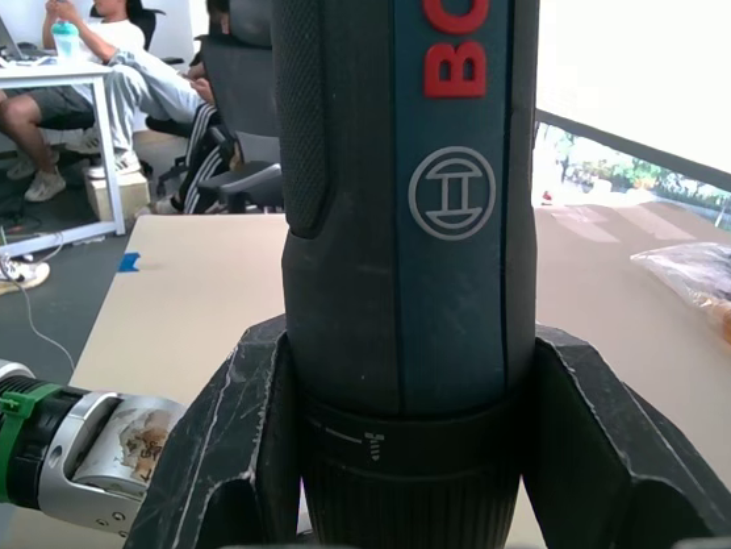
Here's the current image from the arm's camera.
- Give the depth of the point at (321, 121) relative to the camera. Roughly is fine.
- approximately 6 centimetres
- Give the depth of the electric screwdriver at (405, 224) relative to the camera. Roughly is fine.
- approximately 6 centimetres
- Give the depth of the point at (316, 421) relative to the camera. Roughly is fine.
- approximately 8 centimetres
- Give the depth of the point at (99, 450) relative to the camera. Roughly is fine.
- approximately 23 centimetres
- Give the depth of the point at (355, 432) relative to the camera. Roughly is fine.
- approximately 7 centimetres
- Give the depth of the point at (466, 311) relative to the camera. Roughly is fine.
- approximately 7 centimetres
